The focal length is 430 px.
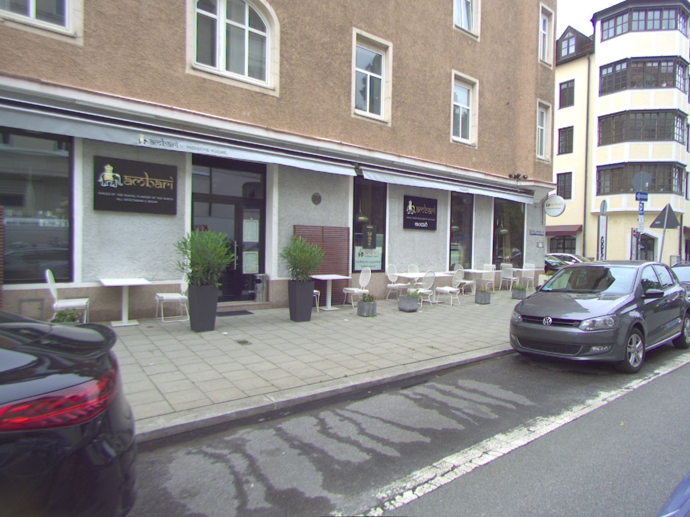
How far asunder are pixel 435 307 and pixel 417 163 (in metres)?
4.14

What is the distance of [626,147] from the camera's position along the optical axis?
26.1 metres

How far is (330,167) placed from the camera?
33.0 feet

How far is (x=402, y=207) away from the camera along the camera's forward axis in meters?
11.9

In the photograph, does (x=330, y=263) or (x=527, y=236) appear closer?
(x=330, y=263)

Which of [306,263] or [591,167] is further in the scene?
[591,167]

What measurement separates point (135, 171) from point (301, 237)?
355 centimetres

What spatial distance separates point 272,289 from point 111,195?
361 centimetres

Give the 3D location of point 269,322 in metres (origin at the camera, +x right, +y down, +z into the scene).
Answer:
(-1.40, 1.14, 8.09)

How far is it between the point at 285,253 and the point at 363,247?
3465 mm

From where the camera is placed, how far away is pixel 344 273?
35.6ft

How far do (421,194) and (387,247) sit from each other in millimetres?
1973

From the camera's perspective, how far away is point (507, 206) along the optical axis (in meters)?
16.1

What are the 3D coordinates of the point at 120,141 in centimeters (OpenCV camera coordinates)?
(-388, -196, 759)

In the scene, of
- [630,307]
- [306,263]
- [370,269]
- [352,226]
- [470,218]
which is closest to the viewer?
[630,307]

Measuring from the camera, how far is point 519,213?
16.0m

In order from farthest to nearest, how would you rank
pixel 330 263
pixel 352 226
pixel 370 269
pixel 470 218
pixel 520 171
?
1. pixel 520 171
2. pixel 470 218
3. pixel 352 226
4. pixel 370 269
5. pixel 330 263

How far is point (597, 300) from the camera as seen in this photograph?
5474mm

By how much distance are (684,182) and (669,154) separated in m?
2.57

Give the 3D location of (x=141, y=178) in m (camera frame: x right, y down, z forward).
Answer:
(-3.72, -1.42, 8.03)

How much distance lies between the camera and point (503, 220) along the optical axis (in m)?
17.5

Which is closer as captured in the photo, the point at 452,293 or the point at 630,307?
the point at 630,307

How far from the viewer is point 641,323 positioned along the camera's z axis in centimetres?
563
